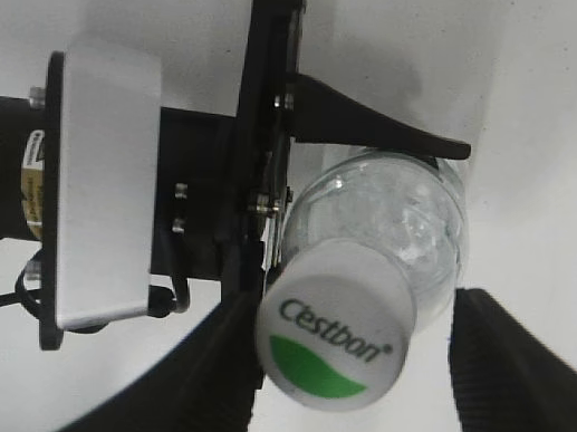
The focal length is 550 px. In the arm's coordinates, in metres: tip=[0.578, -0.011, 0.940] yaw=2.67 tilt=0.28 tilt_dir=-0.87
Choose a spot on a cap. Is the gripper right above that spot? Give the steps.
Cap: at (336, 343)
Spot straight below the gripper: (354, 330)
Error right in the image ~ 0.000 m
Error up in the image ~ 0.004 m
Image right, in the arm's axes = (cos(yaw), sin(yaw)) = (cos(2.67), sin(2.67)) = (-0.891, 0.454)
Image up, in the arm's axes = (-sin(yaw), cos(yaw)) = (-0.454, -0.891)
Move = error right * image right + error up * image up = 0.000 * (-0.891, 0.454) + 0.004 * (-0.454, -0.891) = (-0.002, -0.004) m
Target = tip + move = (0.578, -0.011) + (-0.002, -0.004) = (0.576, -0.015) m
Distance to move = sqrt((-0.002)**2 + (-0.004)**2) = 0.004 m
Lined up (within 0.02 m)? 0.004 < 0.02, so yes
